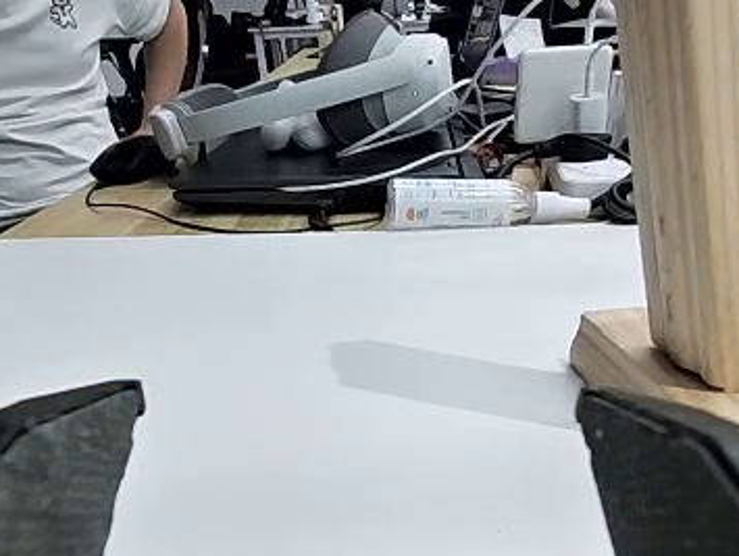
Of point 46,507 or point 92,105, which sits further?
point 92,105

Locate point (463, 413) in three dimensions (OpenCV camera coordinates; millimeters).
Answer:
(38, 54, 249)

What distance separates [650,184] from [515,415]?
95mm

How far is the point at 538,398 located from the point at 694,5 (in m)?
0.142

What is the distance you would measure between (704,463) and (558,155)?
1.792 feet

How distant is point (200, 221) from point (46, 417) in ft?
1.663

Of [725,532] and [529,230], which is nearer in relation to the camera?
[725,532]

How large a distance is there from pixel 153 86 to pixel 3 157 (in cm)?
27.4

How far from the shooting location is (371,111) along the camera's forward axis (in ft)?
2.016

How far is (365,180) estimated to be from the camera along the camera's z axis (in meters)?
0.557

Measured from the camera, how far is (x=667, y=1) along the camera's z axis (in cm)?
19.1

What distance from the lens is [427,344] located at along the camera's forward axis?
0.999ft

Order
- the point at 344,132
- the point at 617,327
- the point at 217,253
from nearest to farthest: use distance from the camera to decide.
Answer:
the point at 617,327 < the point at 217,253 < the point at 344,132

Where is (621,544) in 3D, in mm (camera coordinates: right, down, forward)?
(34, 36, 81)

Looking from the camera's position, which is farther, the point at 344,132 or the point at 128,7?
the point at 128,7

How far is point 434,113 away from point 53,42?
653mm

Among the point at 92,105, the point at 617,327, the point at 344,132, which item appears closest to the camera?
the point at 617,327

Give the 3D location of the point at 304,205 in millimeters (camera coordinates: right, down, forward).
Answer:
(-57, -62, 567)

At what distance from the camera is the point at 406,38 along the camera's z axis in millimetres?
642

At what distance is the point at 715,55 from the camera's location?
188 millimetres

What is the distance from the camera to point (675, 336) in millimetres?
227

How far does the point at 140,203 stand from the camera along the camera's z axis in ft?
2.092

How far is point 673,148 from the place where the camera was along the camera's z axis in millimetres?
204
